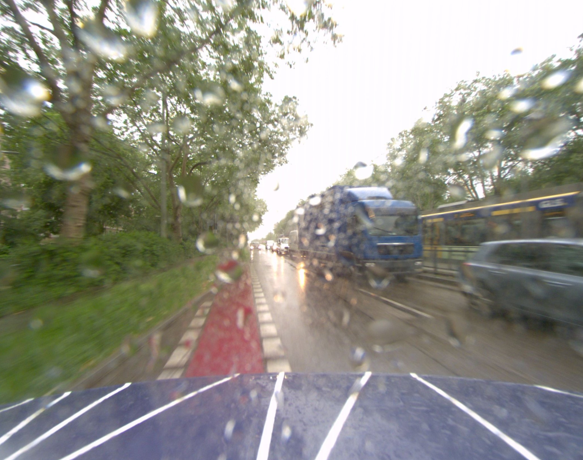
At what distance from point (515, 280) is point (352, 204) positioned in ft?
20.5

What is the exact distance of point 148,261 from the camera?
12639 mm

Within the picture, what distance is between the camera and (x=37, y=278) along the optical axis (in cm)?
654

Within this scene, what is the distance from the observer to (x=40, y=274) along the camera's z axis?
6642 mm

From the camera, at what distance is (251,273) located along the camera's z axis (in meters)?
13.5

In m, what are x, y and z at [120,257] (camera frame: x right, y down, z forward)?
(-6.86, 1.09, 9.98)

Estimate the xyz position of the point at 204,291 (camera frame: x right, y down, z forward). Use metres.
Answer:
(-2.94, 2.06, 8.42)

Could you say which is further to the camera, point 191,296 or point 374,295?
point 374,295

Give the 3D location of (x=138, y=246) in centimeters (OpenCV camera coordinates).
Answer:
(-719, 78, 1172)

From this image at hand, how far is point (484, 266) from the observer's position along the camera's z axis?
5.05 meters

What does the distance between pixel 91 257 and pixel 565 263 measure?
11.1m

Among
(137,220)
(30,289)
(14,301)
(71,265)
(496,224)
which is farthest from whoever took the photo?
(137,220)

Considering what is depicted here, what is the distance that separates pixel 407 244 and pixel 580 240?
4990 mm

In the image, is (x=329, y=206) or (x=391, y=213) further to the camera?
(x=329, y=206)

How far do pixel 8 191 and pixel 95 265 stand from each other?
55.1 feet

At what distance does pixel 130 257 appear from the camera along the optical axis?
10.4m

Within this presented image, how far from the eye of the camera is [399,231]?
33.9 feet

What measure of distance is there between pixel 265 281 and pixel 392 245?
503 centimetres

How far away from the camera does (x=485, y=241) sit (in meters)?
11.3

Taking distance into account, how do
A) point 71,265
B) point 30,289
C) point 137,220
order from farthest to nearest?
point 137,220 → point 71,265 → point 30,289

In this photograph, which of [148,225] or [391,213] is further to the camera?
[148,225]

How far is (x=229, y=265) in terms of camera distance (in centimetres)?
1728

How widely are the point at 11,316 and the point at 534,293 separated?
973 cm
